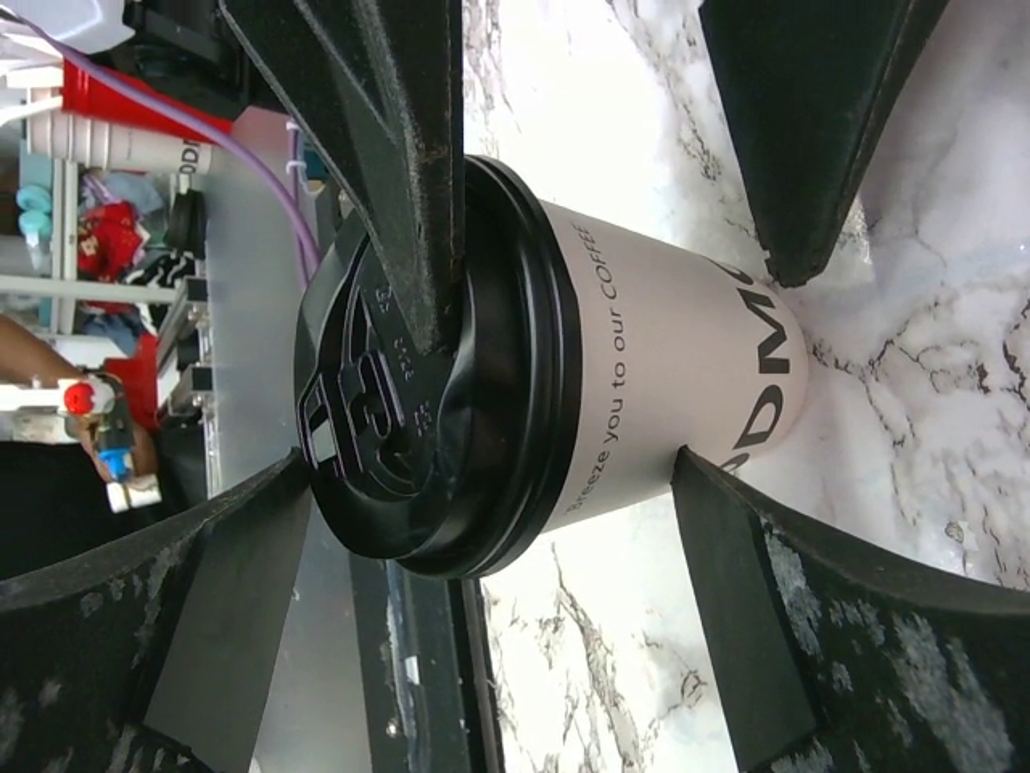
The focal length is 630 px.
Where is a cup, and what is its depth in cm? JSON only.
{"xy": [613, 350], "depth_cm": 11.9}
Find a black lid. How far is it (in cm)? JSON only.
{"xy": [438, 451], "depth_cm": 11.2}
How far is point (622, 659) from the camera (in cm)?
23.9
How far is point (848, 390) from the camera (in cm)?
17.1
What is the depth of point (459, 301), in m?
0.108
